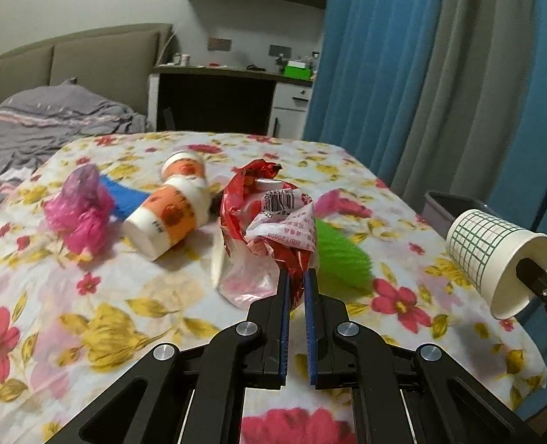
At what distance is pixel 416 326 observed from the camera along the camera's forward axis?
0.783 feet

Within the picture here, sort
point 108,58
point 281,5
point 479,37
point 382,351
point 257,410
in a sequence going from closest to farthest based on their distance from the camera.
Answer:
1. point 382,351
2. point 257,410
3. point 479,37
4. point 108,58
5. point 281,5

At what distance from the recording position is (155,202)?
0.261 m

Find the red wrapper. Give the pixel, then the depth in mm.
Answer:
(275, 218), 136 mm

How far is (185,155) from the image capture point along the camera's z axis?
1.181 feet

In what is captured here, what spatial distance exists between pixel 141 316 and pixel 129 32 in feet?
6.546

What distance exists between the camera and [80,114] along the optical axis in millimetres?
1157

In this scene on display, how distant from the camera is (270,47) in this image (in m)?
1.698

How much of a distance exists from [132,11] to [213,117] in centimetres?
111.8

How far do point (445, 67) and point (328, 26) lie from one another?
964 millimetres

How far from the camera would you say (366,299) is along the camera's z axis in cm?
26.9

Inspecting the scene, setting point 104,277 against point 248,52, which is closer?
point 104,277

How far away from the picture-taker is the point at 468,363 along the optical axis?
19.2 centimetres

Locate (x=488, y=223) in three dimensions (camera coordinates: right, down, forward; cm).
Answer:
(15.2, 0.3, 14.4)

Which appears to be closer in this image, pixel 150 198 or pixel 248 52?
pixel 150 198

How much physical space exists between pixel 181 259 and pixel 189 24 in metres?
1.945

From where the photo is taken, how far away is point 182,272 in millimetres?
266

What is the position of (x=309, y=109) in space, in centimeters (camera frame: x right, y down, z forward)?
(19.7, -64.3, 142.4)
